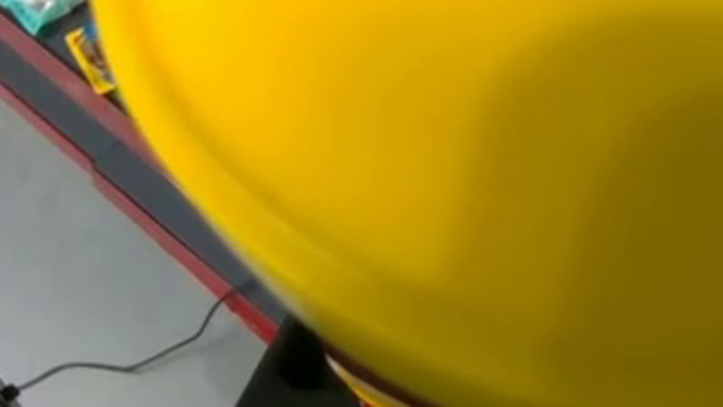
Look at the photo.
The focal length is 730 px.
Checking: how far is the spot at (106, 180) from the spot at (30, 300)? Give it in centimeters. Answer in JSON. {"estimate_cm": 26.7}
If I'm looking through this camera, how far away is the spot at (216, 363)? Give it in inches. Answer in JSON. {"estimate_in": 53.0}
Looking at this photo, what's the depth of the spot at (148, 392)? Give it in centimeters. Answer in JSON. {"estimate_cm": 136.4}
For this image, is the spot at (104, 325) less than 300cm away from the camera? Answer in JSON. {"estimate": true}
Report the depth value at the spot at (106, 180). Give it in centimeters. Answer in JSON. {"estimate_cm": 147.2}
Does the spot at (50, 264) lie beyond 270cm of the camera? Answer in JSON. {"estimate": false}
